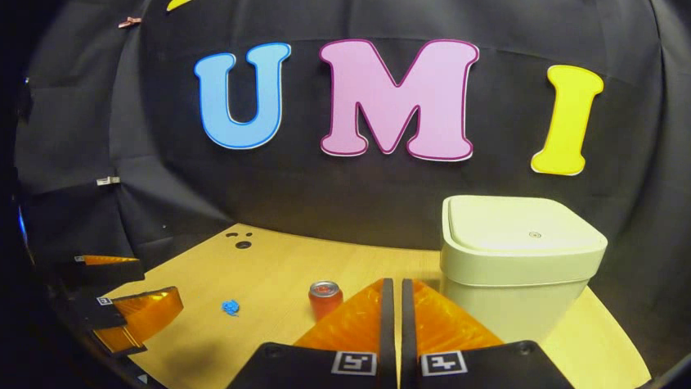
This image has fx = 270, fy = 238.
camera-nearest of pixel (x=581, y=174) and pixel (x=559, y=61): Pixel (x=559, y=61)
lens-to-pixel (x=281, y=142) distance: 65.4cm
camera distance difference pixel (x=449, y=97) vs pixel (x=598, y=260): 31.2cm
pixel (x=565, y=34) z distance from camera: 31.6cm
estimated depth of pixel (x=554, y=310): 20.6cm
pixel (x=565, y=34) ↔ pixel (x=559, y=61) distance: 8.4cm
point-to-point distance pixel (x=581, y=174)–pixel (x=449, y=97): 41.3cm
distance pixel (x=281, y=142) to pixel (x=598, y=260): 68.7cm
